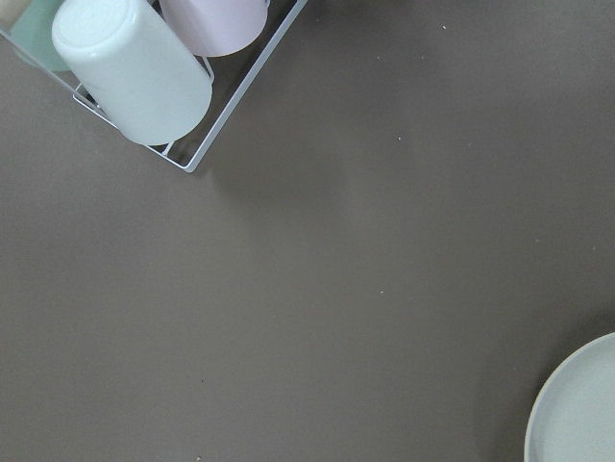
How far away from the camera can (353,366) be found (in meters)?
0.37

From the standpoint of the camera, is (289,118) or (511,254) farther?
(289,118)

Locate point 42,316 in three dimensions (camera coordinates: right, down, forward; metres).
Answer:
(-0.234, 0.073, 0.394)

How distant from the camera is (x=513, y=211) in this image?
37.4 cm

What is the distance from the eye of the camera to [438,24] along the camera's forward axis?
401 millimetres

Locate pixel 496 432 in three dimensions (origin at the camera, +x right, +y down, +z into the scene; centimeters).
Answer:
(14.9, 15.8, 35.3)

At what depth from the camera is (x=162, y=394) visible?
37.7cm

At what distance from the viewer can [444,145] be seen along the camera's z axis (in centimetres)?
38.6

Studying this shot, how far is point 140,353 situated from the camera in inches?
15.09

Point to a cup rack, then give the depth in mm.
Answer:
(200, 152), 399 mm

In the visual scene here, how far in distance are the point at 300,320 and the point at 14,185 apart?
0.29m

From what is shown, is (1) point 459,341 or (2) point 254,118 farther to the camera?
(2) point 254,118

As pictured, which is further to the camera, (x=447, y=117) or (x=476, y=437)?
(x=447, y=117)

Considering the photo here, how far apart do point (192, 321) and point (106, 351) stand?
80 mm

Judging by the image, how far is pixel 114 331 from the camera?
38.7cm

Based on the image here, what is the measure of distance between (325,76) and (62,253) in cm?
28.4

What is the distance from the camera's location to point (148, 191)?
0.40m

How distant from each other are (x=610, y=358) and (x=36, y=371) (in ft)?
1.56
